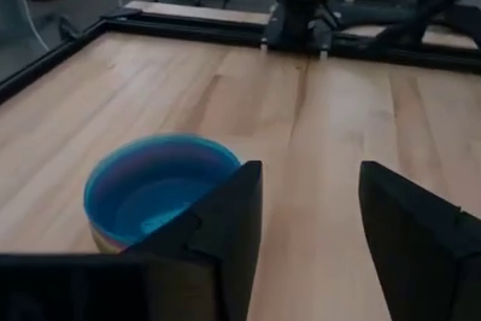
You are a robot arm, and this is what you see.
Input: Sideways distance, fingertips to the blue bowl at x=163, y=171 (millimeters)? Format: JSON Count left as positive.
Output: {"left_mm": 119}
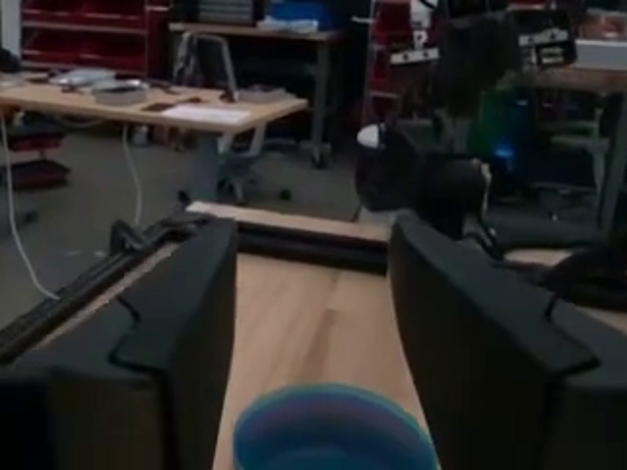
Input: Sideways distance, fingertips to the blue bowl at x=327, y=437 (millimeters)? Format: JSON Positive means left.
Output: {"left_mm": -28}
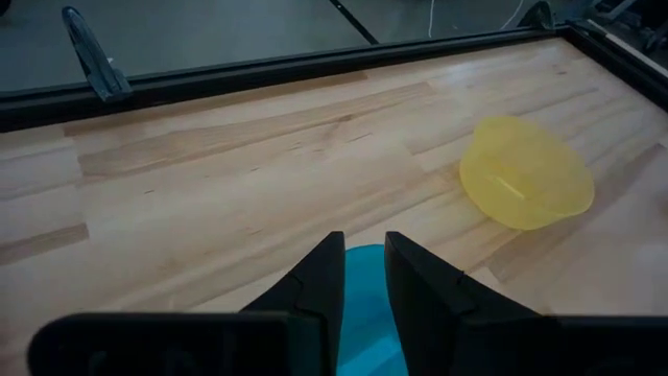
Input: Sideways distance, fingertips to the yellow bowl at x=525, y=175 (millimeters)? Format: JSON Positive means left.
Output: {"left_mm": -194}
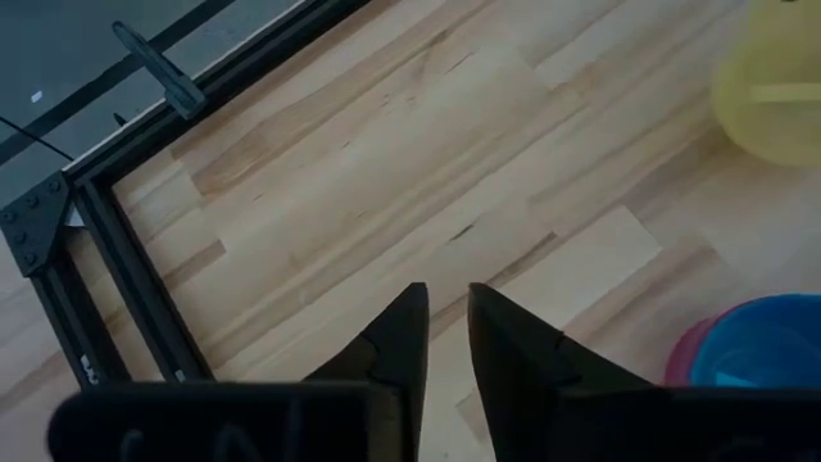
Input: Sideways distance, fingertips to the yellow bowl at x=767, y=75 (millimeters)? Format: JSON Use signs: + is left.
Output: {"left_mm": -225}
